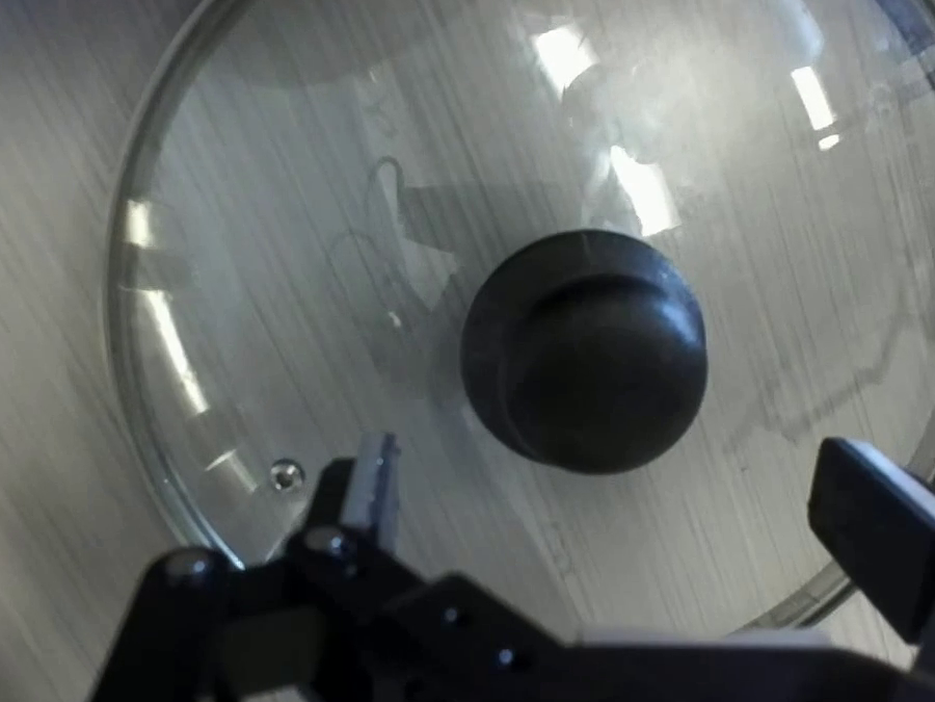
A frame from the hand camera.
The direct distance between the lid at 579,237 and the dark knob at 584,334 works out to 3 cm.
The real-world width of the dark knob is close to 6 cm.
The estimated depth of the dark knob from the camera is 16 cm.
